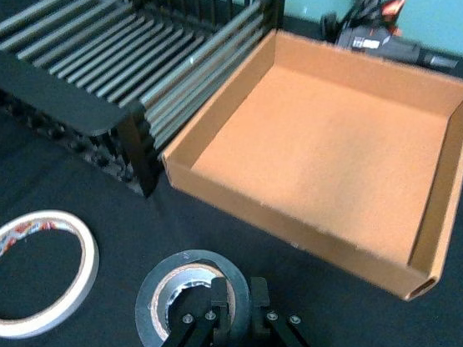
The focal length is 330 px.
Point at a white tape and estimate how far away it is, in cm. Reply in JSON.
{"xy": [29, 223], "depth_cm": 25.9}
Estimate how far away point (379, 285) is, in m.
0.22
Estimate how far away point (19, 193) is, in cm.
28.9
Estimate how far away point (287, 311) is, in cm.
21.8
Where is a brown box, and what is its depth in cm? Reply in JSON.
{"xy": [335, 148], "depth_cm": 29.9}
